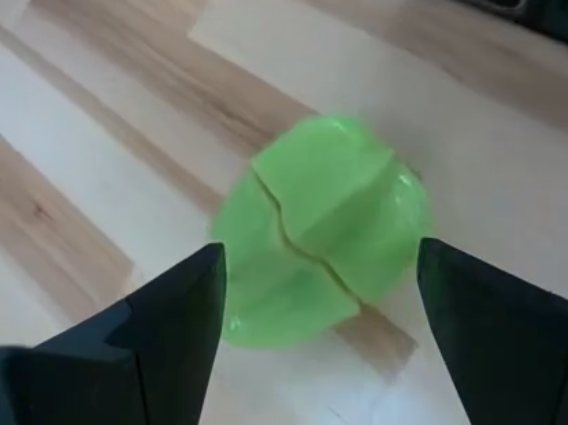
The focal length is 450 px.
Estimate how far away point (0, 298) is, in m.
0.204
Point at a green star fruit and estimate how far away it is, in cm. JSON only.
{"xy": [318, 230], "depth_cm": 10.8}
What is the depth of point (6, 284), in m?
0.204
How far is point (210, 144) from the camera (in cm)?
17.6
